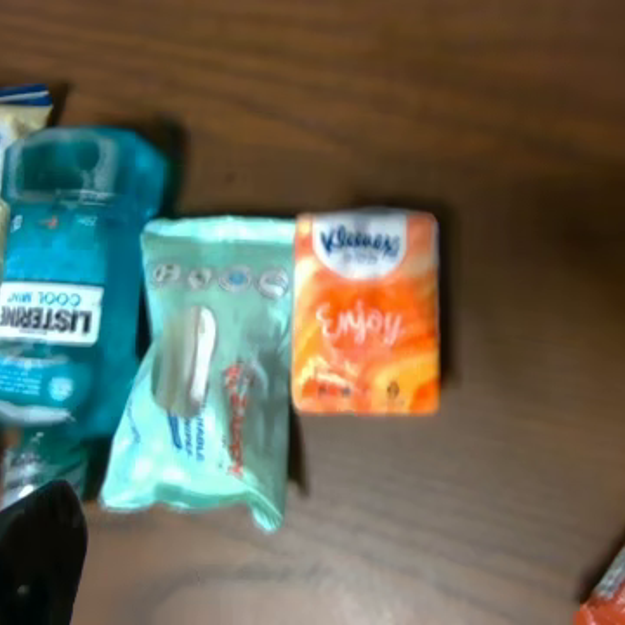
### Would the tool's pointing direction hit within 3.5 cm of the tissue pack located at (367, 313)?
yes

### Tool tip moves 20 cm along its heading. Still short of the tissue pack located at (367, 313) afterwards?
no

